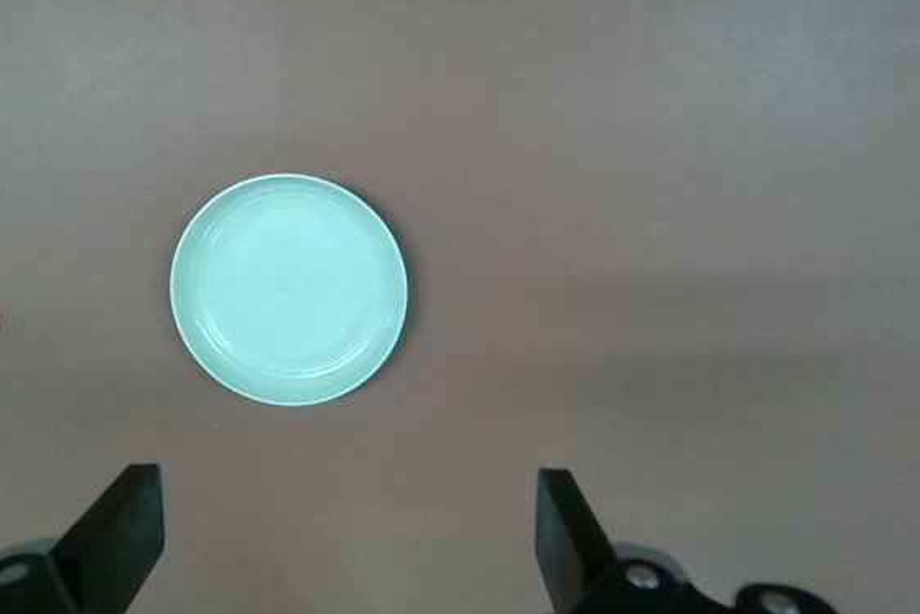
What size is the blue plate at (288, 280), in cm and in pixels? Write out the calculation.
True span ≈ 19.9 cm
Edges: (170, 289), (407, 289)
Apparent span = 407 - 170 = 237 px
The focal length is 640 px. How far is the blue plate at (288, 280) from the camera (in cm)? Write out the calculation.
Depth = focal length * true span / apparent span = 640 * 19.9 / 237 = 53.7 cm
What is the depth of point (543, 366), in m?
0.563
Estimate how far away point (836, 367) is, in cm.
55.7
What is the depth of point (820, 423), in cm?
56.5
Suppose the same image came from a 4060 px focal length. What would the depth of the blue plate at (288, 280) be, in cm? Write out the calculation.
Depth = focal length * true span / apparent span = 4060 * 19.9 / 237 = 340.9 cm
